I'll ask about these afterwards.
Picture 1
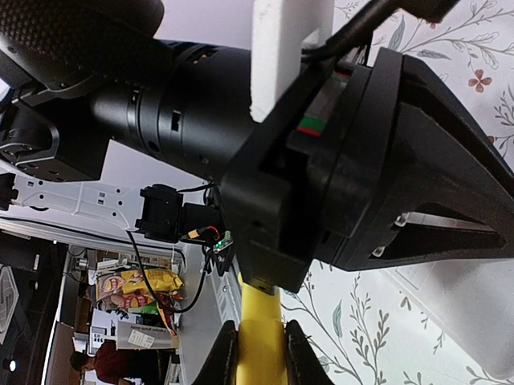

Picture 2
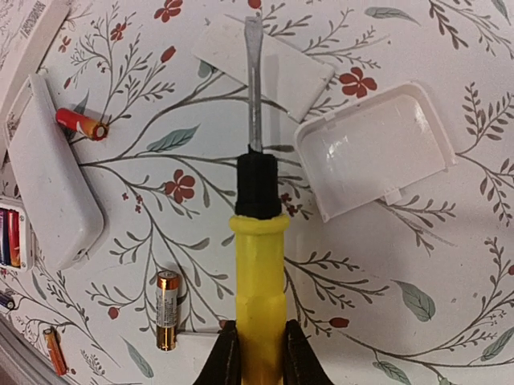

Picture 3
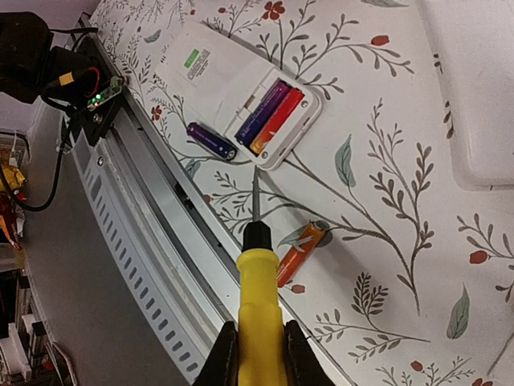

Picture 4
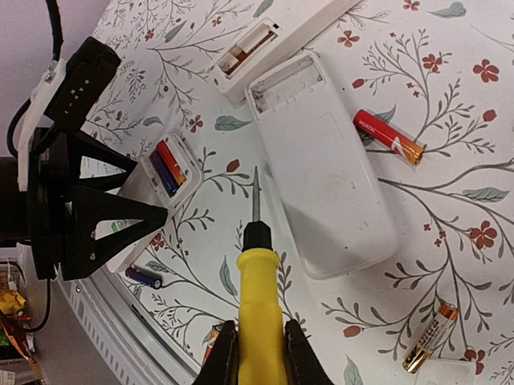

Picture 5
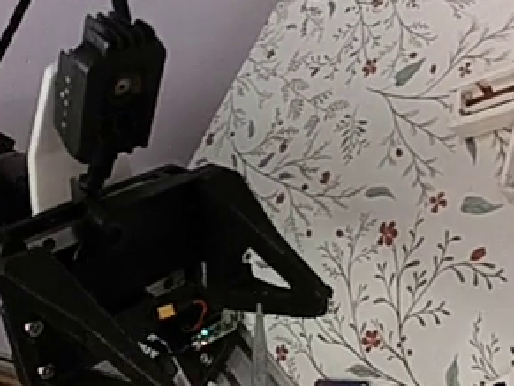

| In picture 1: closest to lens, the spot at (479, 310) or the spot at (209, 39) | spot at (479, 310) |
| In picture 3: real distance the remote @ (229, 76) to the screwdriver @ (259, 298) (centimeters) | 13.7 |
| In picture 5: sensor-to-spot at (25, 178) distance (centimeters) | 29.7 |
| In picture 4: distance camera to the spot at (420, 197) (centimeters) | 13.0 |
